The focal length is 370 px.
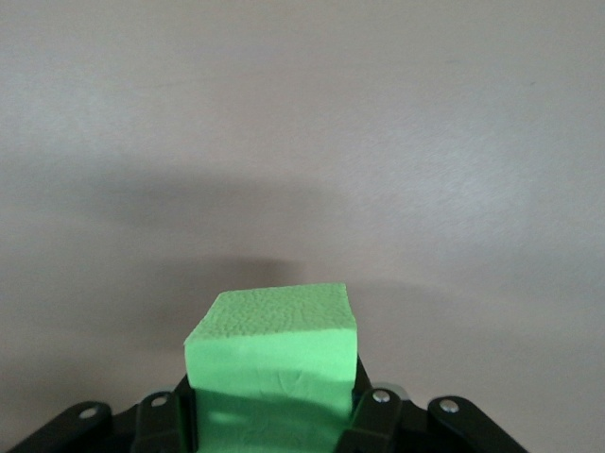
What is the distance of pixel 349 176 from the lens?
0.226 meters

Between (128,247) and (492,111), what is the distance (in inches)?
9.55

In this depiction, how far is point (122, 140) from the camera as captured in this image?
0.742 ft

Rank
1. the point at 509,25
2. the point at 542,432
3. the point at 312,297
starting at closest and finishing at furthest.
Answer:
the point at 312,297 < the point at 509,25 < the point at 542,432

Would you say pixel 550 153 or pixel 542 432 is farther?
pixel 542 432

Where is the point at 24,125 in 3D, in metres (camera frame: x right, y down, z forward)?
(-0.175, -0.064, 0.226)

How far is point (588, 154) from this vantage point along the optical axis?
8.76 inches

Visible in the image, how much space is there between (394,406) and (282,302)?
56 mm

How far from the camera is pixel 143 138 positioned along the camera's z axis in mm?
226

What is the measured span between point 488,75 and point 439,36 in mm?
38

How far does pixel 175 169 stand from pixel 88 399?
169 millimetres

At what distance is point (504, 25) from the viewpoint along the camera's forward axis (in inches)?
8.42

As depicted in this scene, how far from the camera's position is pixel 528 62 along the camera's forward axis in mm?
216

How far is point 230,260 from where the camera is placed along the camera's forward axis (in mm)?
234

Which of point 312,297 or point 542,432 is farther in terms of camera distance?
point 542,432

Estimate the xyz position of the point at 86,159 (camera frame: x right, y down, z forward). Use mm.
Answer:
(-137, -43, 228)

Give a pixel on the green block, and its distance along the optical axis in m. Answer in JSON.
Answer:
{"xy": [273, 359], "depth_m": 0.116}

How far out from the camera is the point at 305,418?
0.391 feet
